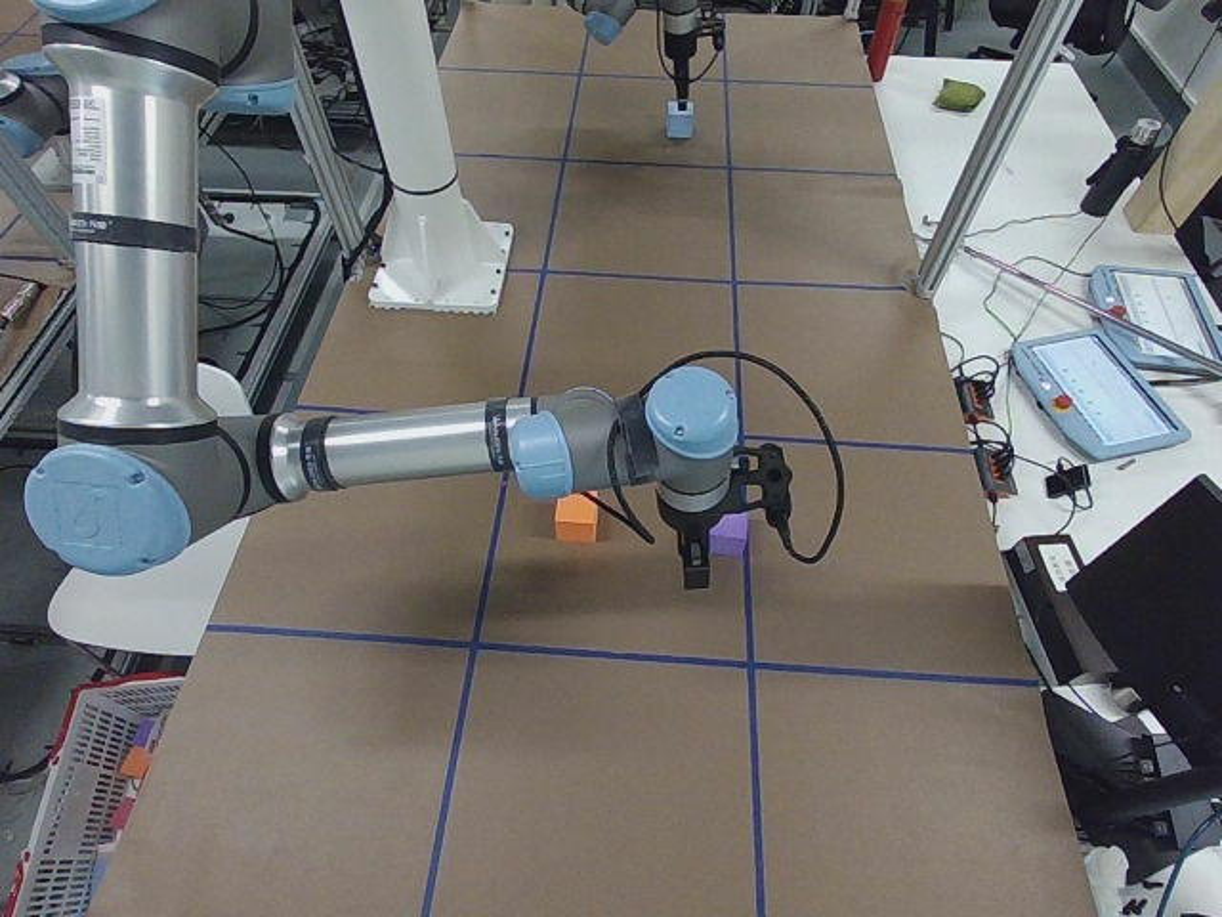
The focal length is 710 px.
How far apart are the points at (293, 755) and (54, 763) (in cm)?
98.8
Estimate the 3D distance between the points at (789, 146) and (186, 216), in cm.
153.6
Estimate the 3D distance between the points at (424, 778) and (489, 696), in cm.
12.9
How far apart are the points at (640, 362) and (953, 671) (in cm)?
72.8
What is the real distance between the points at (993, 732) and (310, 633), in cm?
96.7
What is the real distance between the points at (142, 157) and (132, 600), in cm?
124.5
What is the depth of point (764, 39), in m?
2.068
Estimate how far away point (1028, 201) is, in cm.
179.4
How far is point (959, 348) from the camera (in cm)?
150.0
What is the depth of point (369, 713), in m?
0.967
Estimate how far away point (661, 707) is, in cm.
97.3
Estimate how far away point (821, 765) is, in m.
0.930
